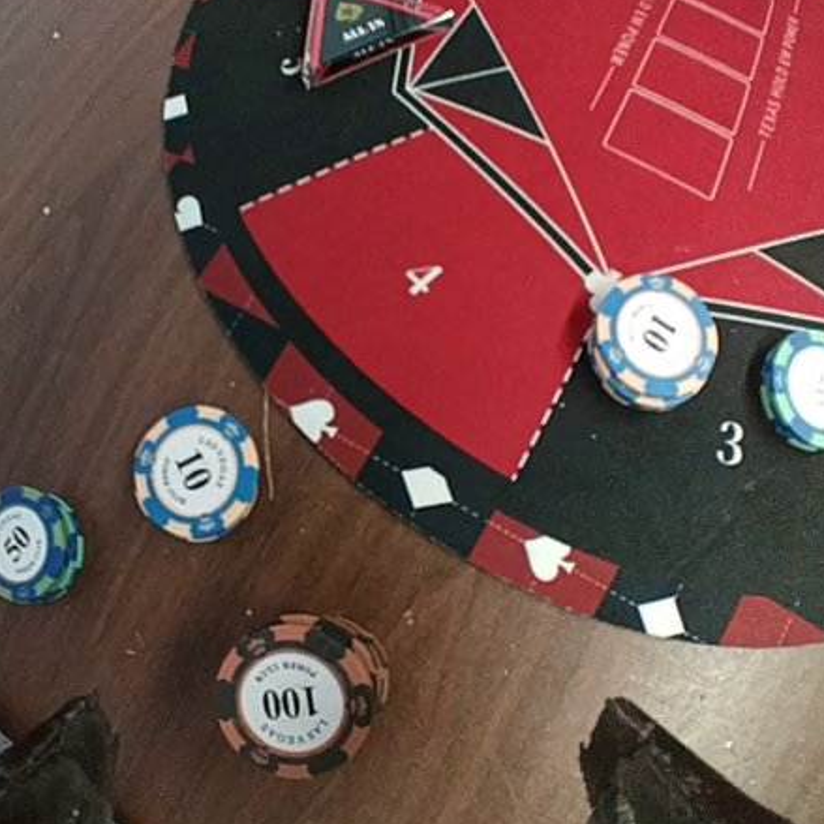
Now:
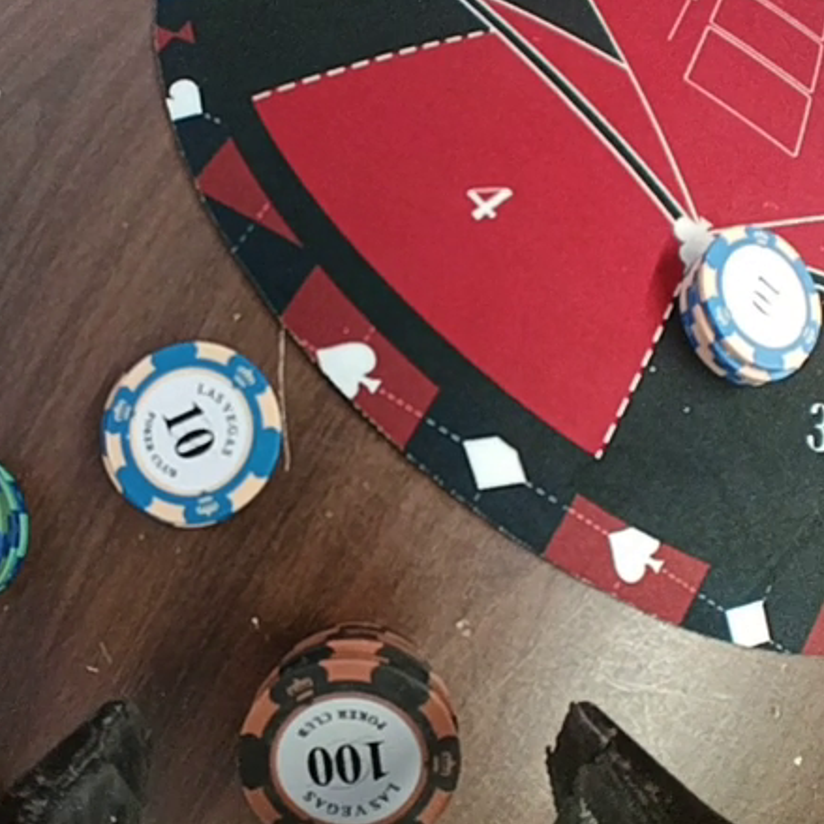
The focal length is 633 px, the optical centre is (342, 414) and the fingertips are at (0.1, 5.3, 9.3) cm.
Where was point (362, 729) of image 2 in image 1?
[300, 677]
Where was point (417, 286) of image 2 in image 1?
[365, 352]
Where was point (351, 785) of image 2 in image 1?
[294, 720]
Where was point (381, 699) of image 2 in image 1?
[312, 654]
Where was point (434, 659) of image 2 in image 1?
[384, 642]
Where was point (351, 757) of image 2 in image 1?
[293, 698]
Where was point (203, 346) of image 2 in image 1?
[202, 409]
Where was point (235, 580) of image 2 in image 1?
[234, 582]
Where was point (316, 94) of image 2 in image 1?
[288, 202]
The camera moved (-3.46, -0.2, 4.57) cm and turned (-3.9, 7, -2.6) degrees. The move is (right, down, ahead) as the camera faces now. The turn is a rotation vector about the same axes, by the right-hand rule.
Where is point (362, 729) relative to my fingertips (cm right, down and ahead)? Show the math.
In image 1: (300, 677)
Lens distortion: large, but it has little effect on this depth
With the camera's turn undone = (300, 677) rotated by (3.9, -7, 2.6) degrees = (212, 628)
Disparity in x = 212 − 362 = -150 px
Pixels from centre = 212 − 342 = -130 px
Depth = (focal length × move right − pixels from centre × move ahead) ÷ disparity = (633 × (-3.46) − (-130) × 4.57) ÷ (-150) = (-2190.18 − (-594.1)) ÷ (-150) = -1596.08 ÷ (-150) = 10.6 cm
Right of the camera ≈ 0.4 cm
Down from the camera ≈ 5.7 cm
From the fingertips = (right, down, depth) − fingertips = (0.4, 5.7, 10.6) − (0.1, 5.3, 9.3) = (0.3, 0.4, 1.3) cm
Would closing now pinch that exact spot? maybe
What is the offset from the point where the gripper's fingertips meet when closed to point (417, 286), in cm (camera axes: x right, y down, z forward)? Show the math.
In image 1: (365, 352)
Lens distortion: small
With the camera's turn undone = (365, 352) rotated by (3.9, -7, 2.6) degrees = (291, 307)
Disparity in x = 291 − 417 = -126 px
Pixels from centre = 291 − 342 = -51 px
Depth = (focal length × move right − pixels from centre × move ahead) ÷ disparity = (633 × (-3.46) − (-51) × 4.57) ÷ (-126) = (-2190.18 − (-233.07)) ÷ (-126) = -1957.11 ÷ (-126) = 15.5 cm
Right of the camera = (x − centre x) × depth ÷ focal length = (417 − 342) × 15.5 ÷ 633 = 1.8 cm
Down from the camera = (y − centre y) × depth ÷ focal length = (286 − 414) × 15.5 ÷ 633 = -3.1 cm
From the fingertips = (right, down, depth) − fingertips = (1.8, -3.1, 15.5) − (0.1, 5.3, 9.3) = (1.7, -8.4, 6.2) cm
Would closing now pinch that exact spot? no
